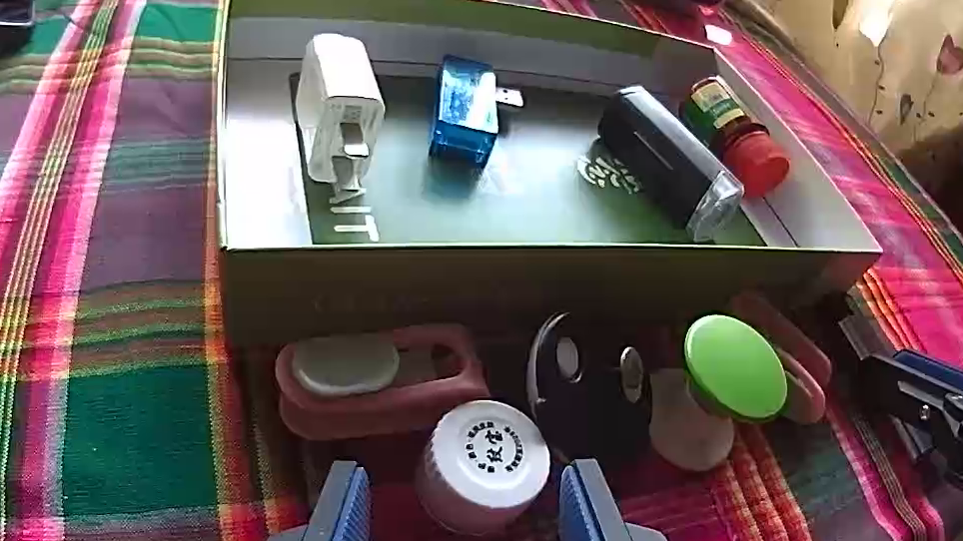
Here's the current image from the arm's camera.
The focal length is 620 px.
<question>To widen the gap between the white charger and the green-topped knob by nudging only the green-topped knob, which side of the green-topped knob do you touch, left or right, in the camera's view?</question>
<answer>Left.</answer>
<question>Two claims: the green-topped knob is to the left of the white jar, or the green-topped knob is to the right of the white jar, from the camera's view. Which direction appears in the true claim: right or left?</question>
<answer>Right.</answer>
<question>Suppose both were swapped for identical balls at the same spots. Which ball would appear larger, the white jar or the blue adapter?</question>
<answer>The white jar.</answer>
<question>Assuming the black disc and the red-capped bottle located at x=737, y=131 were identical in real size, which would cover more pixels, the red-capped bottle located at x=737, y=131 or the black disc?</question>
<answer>The black disc.</answer>
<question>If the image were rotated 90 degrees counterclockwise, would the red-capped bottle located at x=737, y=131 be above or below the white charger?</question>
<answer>Above.</answer>
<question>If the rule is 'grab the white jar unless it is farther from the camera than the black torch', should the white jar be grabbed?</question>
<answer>Yes.</answer>
